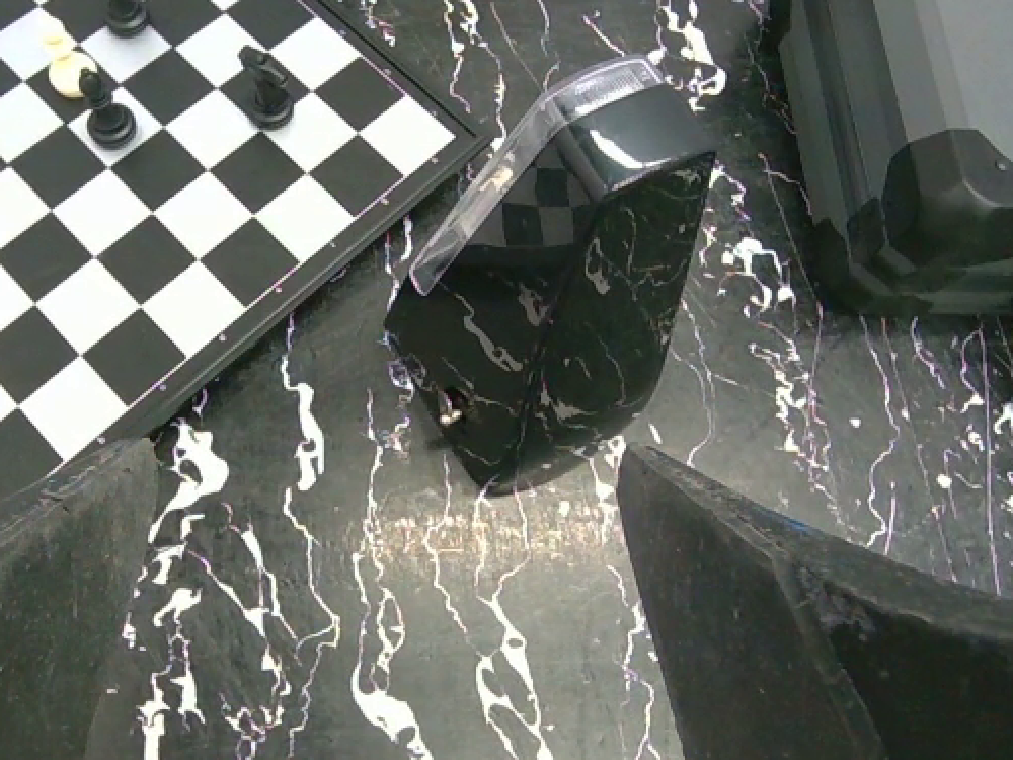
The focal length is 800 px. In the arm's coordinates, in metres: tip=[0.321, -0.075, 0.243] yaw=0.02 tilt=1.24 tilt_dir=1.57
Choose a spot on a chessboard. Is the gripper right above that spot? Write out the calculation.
Chessboard: pixel (35, 298)
Where the gripper would land: (367, 586)
Gap right in the picture ~ -0.160 m
Gap up in the picture ~ 0.129 m
Picture right, in the arm's axes = (cos(yaw), sin(yaw)) = (cos(0.02), sin(0.02)) = (1.000, 0.020)
Picture up, in the arm's axes = (-sin(yaw), cos(yaw)) = (-0.020, 1.000)
Move = gap right * picture right + gap up * picture up = -0.160 * (1.000, 0.020) + 0.129 * (-0.020, 1.000) = (-0.163, 0.126) m
Target = tip + move = (0.321, -0.075) + (-0.163, 0.126) = (0.158, 0.051) m
Length of the move = sqrt((-0.163)**2 + 0.126**2) = 0.206 m
Lined up (within 0.02 m)? 0.206 >= 0.02, so no
